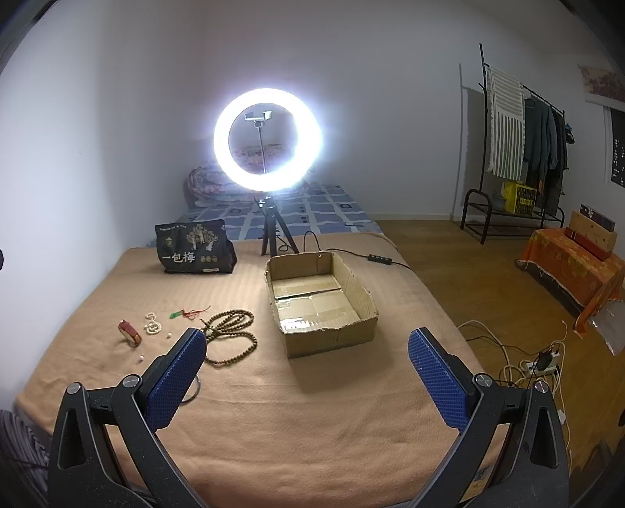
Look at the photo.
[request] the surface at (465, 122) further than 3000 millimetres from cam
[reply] no
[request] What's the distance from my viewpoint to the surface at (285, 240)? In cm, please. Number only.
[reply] 81.8
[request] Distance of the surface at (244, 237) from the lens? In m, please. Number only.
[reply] 0.892
